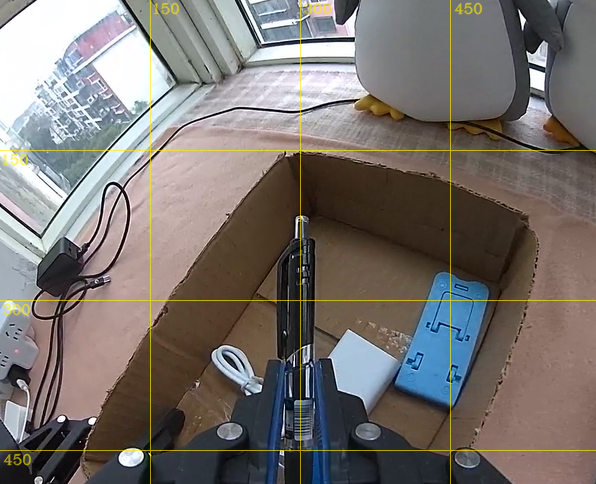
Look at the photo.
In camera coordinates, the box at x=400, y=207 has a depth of 0.194 m.
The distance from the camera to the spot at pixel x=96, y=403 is 0.227 m.
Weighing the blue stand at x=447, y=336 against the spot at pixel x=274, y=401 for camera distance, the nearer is the spot at pixel x=274, y=401.
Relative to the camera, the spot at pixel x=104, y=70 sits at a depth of 0.399 m.
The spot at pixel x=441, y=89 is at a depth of 0.244 m.
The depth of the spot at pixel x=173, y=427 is 0.176 m.
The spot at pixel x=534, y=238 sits 0.125 m from the camera.
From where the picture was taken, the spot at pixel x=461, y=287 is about 0.178 m away.
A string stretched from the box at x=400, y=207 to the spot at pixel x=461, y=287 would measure 0.062 m.
